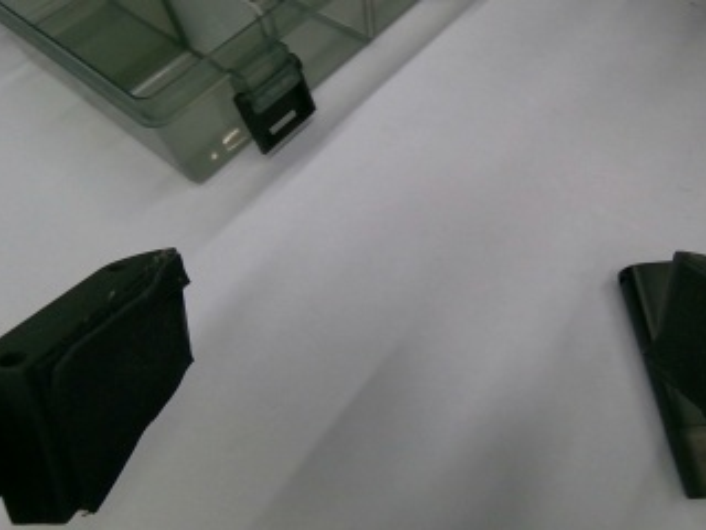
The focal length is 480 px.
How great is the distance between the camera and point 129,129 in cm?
19.1

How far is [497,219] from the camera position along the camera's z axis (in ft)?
0.513

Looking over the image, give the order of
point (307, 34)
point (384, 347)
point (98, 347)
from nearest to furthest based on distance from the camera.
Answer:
point (98, 347)
point (384, 347)
point (307, 34)

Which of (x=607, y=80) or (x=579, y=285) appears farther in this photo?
(x=607, y=80)

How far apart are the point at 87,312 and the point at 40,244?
0.129 m

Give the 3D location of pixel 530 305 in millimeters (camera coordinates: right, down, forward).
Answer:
(54, 12, 141)

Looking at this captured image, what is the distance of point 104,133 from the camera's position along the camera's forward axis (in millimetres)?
199

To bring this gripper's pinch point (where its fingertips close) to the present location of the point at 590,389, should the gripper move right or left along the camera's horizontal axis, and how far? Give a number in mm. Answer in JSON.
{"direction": "right", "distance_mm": 47}

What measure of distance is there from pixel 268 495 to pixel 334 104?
0.140 metres

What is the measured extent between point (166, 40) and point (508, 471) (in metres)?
0.218

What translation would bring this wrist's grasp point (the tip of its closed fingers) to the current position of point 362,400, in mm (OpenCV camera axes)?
(-15, 36, 24)

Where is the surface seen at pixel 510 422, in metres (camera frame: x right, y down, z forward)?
(0.043, 0.042, 0.126)

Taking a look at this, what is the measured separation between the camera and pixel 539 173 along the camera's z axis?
0.534 ft

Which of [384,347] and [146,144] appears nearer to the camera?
[384,347]

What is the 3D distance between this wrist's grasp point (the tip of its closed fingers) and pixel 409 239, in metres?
0.048

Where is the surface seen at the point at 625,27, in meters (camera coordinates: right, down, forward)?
(0.115, -0.100, 0.193)

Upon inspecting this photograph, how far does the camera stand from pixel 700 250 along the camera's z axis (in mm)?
141

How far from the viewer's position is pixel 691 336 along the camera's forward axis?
0.077 metres

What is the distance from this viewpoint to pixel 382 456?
12.6 centimetres

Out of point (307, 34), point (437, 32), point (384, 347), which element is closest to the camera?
point (384, 347)

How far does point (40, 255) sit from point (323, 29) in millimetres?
128

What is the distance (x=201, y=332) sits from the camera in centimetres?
15.1

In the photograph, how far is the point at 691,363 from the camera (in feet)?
0.255

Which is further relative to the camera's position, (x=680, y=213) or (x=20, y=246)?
(x=20, y=246)

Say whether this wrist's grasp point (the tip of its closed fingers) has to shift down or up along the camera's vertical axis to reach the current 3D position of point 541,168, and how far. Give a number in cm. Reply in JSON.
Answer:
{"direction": "up", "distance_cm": 3.6}

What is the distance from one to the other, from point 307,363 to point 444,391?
4.0 centimetres

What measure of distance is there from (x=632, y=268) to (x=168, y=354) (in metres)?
0.124
